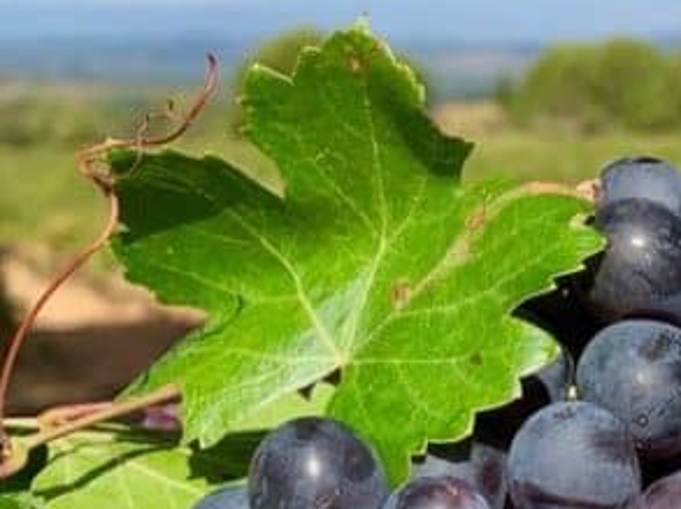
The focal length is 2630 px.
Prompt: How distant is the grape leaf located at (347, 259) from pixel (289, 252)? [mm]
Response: 7 millimetres

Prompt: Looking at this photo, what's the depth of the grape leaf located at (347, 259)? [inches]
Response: 12.4 inches

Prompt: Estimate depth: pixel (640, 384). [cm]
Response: 29.2 centimetres

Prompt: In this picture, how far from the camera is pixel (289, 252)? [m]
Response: 0.316 metres

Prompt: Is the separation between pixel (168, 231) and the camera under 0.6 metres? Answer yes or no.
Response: yes

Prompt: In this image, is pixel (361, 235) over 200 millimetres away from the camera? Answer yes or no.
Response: yes

